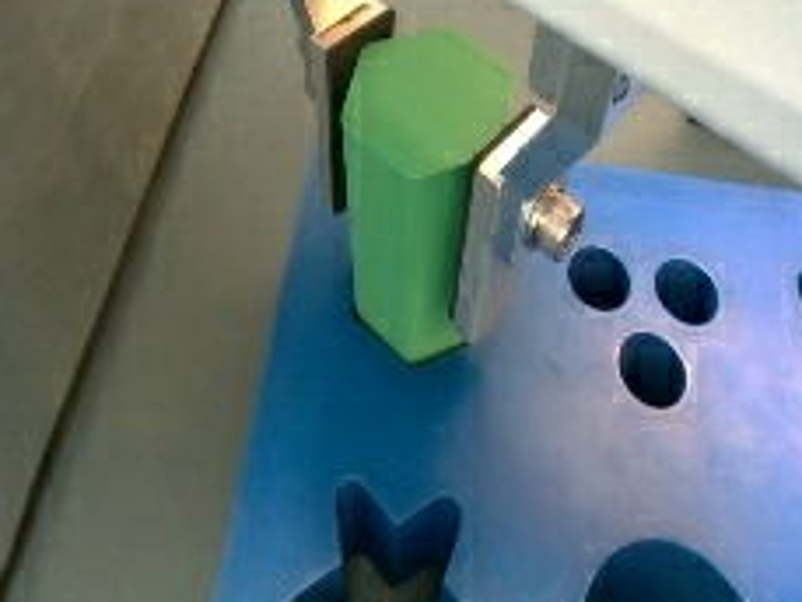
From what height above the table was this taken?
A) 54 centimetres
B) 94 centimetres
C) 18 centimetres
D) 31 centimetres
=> C
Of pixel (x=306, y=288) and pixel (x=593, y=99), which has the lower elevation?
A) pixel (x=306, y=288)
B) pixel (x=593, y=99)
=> A
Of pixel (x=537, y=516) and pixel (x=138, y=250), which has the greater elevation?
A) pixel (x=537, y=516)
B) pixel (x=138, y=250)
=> A
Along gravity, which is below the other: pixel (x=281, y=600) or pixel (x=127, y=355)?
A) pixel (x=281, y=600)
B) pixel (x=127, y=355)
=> B
